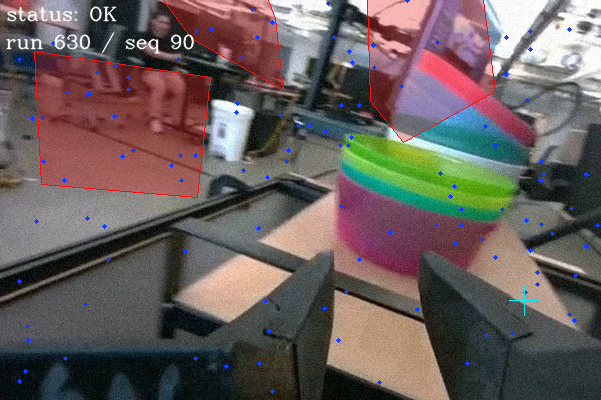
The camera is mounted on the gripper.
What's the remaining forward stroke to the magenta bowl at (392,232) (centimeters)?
10.1 centimetres.
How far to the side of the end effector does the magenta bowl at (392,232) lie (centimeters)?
Right 1.8 centimetres.
